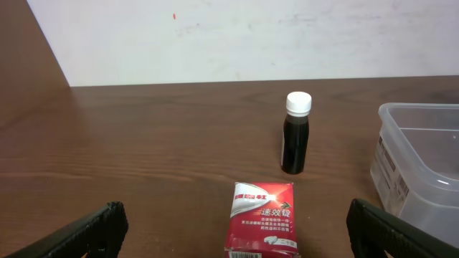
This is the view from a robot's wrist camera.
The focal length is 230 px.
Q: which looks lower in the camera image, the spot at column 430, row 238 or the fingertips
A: the spot at column 430, row 238
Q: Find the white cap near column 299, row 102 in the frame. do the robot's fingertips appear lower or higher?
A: lower
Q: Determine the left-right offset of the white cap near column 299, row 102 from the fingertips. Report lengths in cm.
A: right by 8.2 cm
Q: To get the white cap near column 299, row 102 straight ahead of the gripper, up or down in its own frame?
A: down
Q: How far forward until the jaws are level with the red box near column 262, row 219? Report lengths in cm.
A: 9.9 cm
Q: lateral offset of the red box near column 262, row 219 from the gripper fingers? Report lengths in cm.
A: right by 3.1 cm
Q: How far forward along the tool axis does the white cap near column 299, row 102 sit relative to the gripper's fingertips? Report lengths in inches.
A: 7.6 in
